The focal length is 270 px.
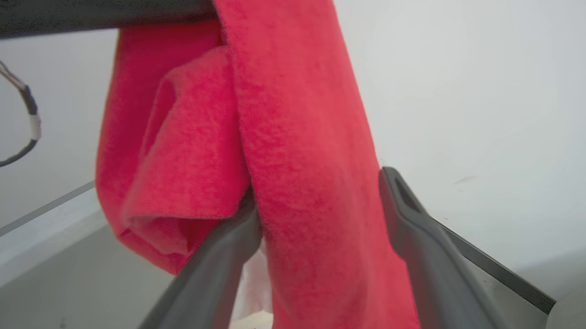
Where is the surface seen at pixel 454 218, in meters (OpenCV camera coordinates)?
(0.337, 0.112, 0.554)

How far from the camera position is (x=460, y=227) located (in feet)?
1.819

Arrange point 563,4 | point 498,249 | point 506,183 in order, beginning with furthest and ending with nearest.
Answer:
point 498,249
point 506,183
point 563,4

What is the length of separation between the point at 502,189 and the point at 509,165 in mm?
49

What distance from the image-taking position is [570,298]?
431mm

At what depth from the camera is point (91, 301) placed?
49.6cm

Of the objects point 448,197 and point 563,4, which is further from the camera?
point 448,197

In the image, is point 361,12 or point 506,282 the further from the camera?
point 506,282

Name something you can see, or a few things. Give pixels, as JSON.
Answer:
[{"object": "hanging red fabric", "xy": [299, 179]}]

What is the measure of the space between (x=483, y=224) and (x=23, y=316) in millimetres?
839

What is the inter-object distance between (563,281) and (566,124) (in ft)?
0.928

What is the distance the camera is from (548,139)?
0.381m

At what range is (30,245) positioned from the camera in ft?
1.761

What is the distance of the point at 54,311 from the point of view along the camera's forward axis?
18.68 inches

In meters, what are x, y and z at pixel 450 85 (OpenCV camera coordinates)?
(0.271, -0.138, 0.460)

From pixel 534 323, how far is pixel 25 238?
0.993 m

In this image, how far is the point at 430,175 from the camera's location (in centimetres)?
56.1

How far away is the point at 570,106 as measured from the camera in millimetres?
346
